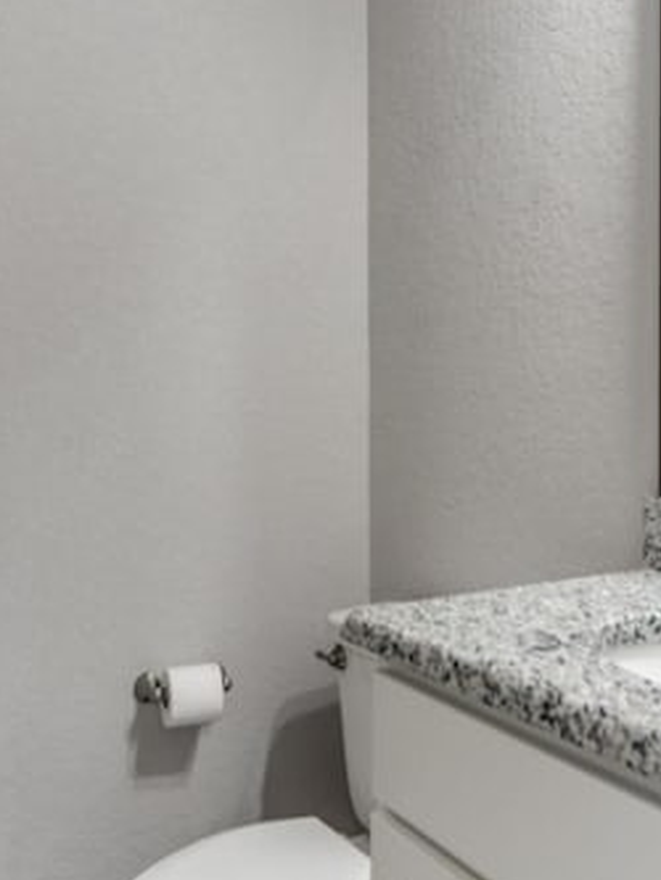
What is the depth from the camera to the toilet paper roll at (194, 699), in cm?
154.8
